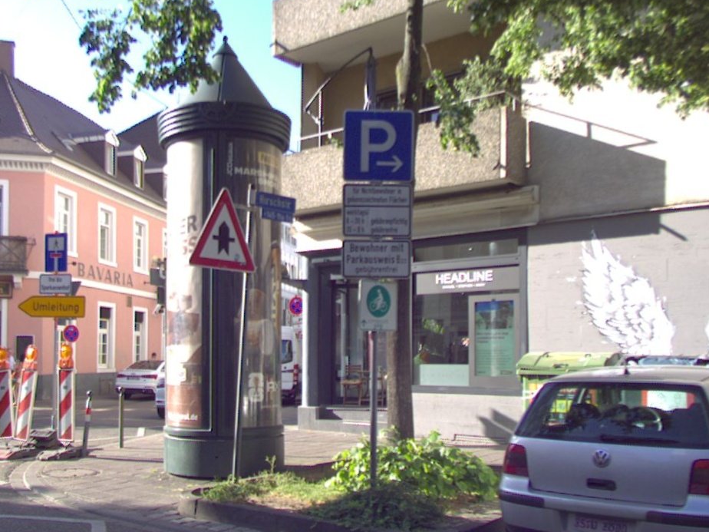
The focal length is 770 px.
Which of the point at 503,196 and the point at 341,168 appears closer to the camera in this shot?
the point at 341,168

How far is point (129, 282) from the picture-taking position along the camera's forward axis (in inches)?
1267

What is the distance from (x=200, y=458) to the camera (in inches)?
340

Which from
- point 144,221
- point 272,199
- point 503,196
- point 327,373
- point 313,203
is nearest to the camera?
point 272,199

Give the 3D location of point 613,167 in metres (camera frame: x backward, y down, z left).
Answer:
(-12.01, -1.36, -3.74)

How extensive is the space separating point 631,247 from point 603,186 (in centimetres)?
99

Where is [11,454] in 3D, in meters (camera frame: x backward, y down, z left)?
(-10.52, 2.66, 5.02)

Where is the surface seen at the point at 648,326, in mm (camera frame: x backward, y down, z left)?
(-11434, 865, -4114)

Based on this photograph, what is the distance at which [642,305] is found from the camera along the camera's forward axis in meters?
11.5

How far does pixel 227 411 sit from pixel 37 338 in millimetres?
19207

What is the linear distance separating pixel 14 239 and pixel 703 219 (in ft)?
71.9

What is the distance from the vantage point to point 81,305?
1184 cm

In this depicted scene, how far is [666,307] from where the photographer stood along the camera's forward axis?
1133 centimetres

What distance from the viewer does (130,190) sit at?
33.8 m

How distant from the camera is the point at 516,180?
40.6ft

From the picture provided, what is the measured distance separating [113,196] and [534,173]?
22.2 metres

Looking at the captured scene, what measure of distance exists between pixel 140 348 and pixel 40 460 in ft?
76.8

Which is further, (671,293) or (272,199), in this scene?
(671,293)

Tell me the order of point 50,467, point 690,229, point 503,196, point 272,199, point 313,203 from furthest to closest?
point 313,203, point 503,196, point 690,229, point 50,467, point 272,199

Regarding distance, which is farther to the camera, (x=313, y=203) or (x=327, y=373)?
(x=327, y=373)

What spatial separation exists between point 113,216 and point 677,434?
2900 cm

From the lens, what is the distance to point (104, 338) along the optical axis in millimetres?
30439

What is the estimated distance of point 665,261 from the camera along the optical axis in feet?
37.5
